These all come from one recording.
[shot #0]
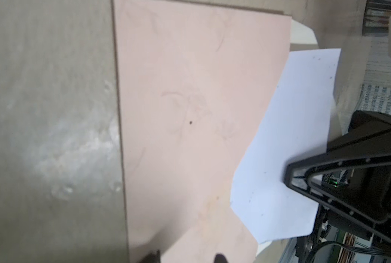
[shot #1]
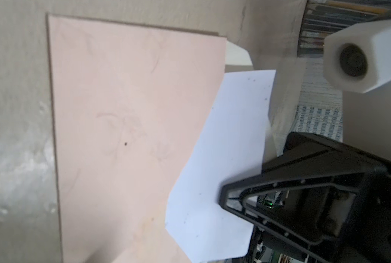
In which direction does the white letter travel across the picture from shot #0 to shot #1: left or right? left
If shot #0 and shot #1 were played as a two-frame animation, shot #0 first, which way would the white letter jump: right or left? left
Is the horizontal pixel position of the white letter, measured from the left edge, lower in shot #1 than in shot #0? yes
